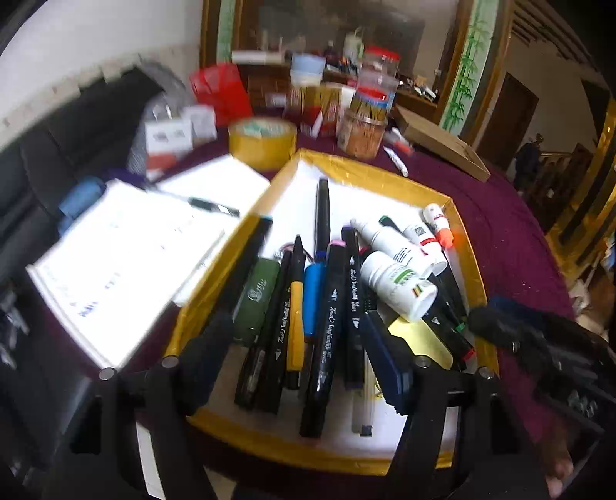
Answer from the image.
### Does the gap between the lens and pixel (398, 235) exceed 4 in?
Yep.

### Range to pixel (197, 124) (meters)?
Looks like 0.883 m.

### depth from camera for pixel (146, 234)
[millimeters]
Roughly 209 mm from the viewpoint.

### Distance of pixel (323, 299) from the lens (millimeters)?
Looks like 160 mm.

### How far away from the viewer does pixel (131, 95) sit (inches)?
Its depth is about 29.3 in.

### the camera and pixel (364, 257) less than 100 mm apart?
Nope.

